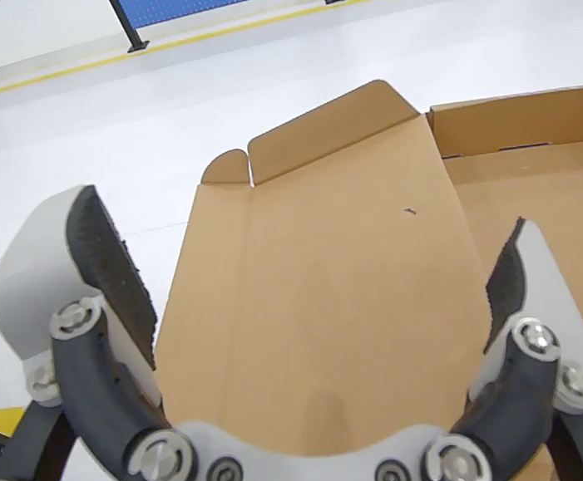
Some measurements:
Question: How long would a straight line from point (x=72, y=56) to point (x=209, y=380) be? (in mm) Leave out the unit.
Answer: 3311

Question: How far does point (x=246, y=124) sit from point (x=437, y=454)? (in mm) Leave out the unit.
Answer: 1843

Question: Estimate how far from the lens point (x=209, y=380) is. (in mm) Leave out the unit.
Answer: 309

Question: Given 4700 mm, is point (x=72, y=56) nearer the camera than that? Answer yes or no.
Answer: Yes.

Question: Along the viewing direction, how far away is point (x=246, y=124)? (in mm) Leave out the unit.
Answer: 1802

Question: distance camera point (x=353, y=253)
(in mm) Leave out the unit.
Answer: 330

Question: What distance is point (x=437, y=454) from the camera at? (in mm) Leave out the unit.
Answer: 64

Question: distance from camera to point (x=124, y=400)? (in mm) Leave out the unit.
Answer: 79

